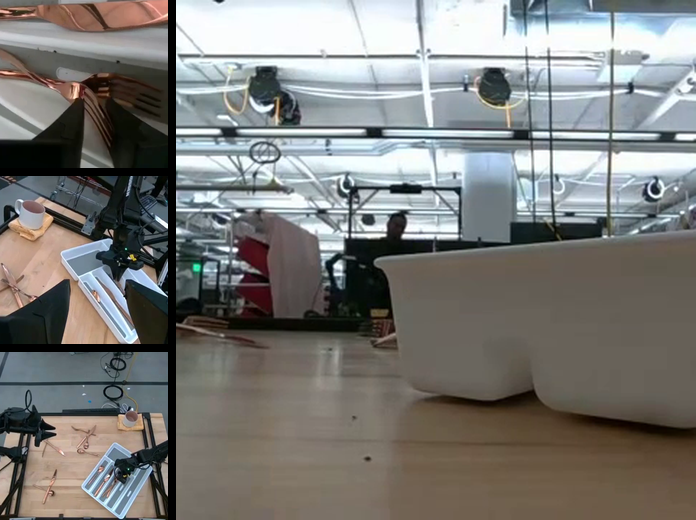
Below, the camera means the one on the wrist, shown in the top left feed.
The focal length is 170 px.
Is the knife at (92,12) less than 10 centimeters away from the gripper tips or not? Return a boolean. True
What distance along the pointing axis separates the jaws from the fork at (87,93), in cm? 1.5 centimeters
